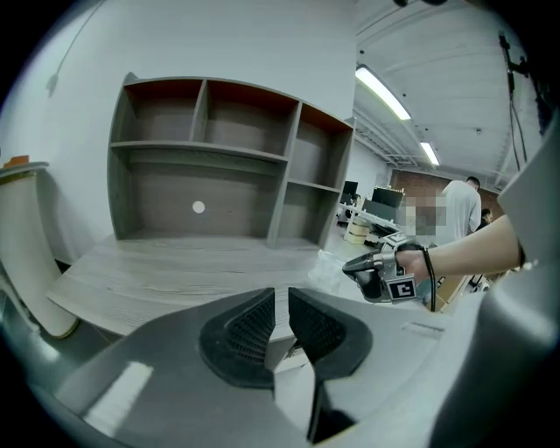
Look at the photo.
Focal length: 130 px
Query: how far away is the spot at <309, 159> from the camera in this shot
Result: About 21.8 in from the camera.
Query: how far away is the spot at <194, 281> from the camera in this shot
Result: About 11.1 in from the camera.
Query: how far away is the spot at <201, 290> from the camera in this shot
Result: About 10.4 in from the camera.
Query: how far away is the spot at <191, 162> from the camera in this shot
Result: About 16.1 in from the camera.
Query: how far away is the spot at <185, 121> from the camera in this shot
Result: About 13.6 in from the camera.
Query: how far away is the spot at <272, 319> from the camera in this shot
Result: About 3.9 in from the camera.
